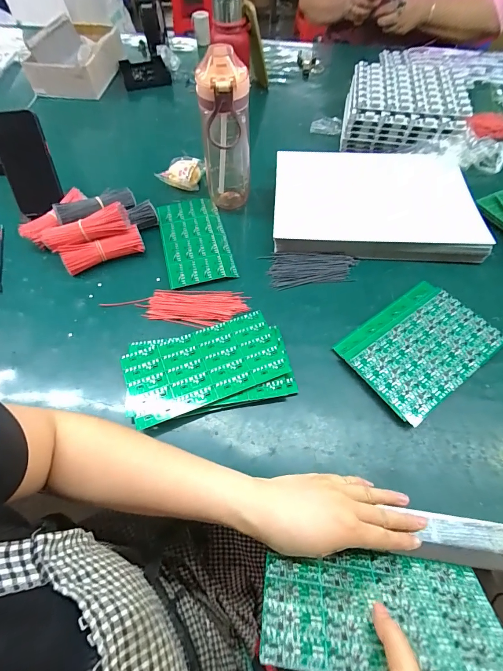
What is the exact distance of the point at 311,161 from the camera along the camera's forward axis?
63.1 cm

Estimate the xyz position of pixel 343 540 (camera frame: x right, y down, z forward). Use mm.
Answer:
(80, 179, 289)

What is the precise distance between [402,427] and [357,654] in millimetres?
217

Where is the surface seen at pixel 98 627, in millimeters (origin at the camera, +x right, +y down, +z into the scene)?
(-82, 156, 177)

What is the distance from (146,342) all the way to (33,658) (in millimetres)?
317

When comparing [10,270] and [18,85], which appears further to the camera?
[18,85]

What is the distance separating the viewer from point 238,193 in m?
0.599

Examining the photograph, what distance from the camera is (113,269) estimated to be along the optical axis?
52.6 cm

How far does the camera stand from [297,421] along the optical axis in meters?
0.398

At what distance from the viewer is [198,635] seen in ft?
1.221

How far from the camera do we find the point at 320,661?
234mm

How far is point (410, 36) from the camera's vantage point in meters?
0.916

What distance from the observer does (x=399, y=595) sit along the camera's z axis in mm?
284

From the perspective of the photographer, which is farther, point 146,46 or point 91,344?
point 146,46

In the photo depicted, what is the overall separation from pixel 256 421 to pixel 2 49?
1177 mm

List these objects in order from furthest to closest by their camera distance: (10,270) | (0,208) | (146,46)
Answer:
(146,46) > (0,208) > (10,270)

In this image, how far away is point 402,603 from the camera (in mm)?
277

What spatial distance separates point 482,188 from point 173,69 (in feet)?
2.699

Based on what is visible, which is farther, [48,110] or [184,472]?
[48,110]

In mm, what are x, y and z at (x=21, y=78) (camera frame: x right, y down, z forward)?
(-550, -613, 791)

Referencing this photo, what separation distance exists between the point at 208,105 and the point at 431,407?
1.584ft

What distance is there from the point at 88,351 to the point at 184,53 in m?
0.941

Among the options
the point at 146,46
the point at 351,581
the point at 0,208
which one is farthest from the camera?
the point at 146,46
